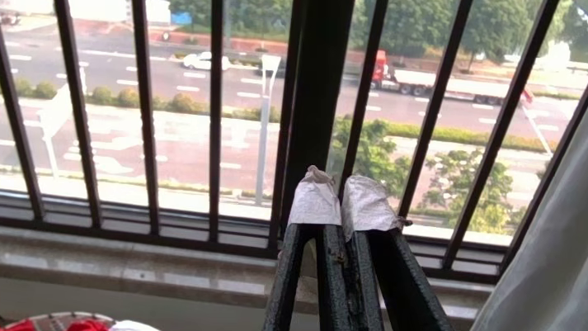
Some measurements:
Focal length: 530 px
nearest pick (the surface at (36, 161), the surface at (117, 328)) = surface at (117, 328)
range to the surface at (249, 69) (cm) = 98.1
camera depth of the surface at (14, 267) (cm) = 112.8
